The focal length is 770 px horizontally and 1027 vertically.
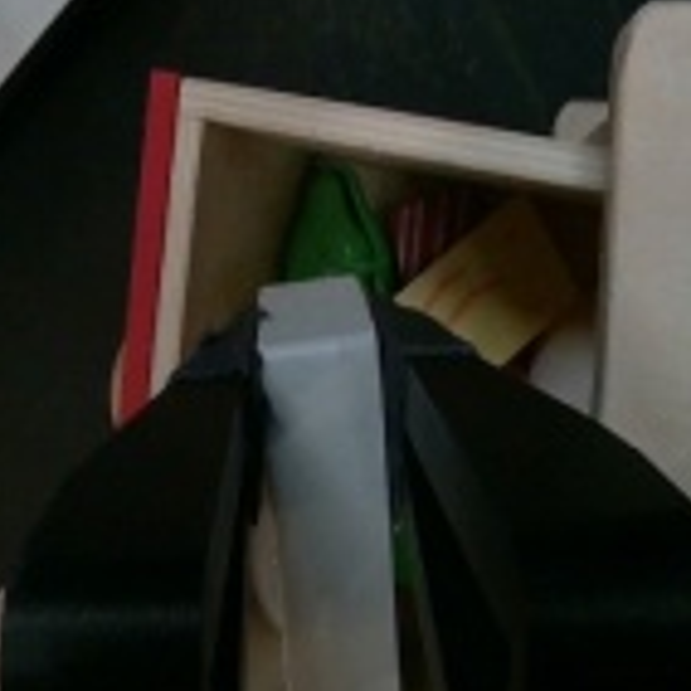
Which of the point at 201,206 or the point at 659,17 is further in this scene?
the point at 201,206

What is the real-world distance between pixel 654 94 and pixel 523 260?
76 millimetres

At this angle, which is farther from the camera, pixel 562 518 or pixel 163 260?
pixel 163 260

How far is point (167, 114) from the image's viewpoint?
0.477ft

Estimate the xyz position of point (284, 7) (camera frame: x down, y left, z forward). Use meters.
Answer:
(-0.078, 0.019, 0.229)

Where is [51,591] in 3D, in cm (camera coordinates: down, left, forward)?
(1.8, 2.8, 7.2)

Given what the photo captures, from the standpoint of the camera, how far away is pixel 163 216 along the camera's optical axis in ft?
0.483

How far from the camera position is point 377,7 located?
0.738 ft

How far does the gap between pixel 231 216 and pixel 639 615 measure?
0.360ft

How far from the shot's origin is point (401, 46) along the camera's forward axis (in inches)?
8.85

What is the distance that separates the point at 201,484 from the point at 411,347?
0.141 feet

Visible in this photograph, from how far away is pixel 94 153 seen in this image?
0.244 m

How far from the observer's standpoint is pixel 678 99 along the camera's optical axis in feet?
0.393

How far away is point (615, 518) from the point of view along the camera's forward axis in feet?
0.262

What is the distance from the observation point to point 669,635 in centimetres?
7.6

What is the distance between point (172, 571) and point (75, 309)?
0.633 ft

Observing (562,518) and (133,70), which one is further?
(133,70)

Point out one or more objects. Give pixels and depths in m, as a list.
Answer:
- rice [338, 630]: 0.125 m
